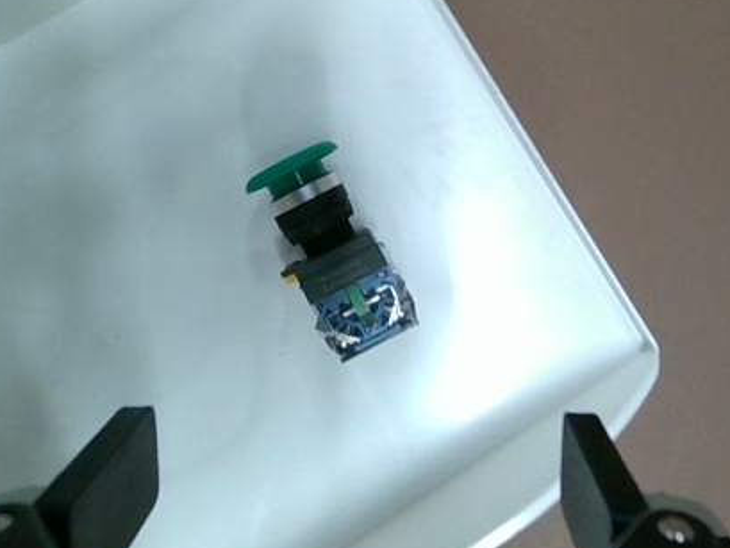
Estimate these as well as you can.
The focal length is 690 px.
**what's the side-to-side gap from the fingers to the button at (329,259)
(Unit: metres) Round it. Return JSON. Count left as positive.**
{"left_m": 0.02}

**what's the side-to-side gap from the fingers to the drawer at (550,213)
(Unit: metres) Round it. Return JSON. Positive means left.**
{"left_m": -0.07}

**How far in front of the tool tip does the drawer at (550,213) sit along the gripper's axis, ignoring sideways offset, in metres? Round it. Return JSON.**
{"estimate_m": 0.14}

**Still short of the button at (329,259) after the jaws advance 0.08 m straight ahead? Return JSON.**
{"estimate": true}

